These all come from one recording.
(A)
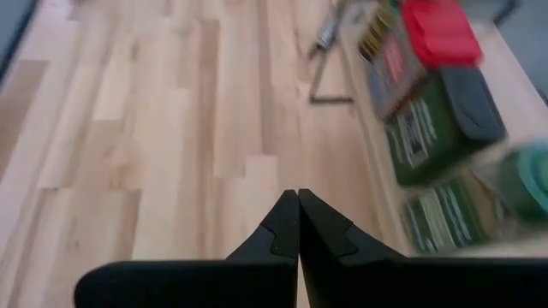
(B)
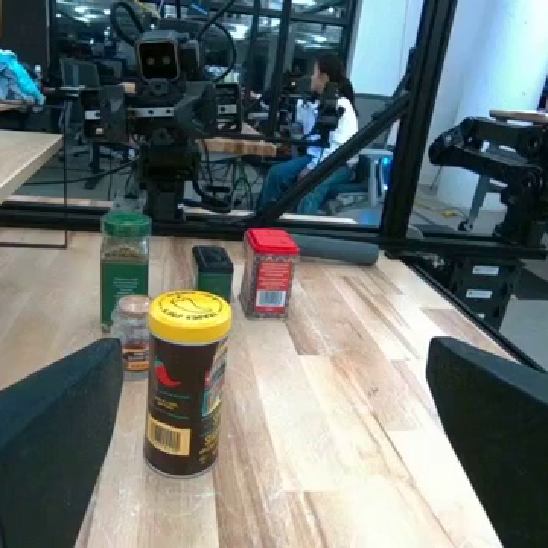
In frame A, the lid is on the right.
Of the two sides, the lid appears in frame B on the left.
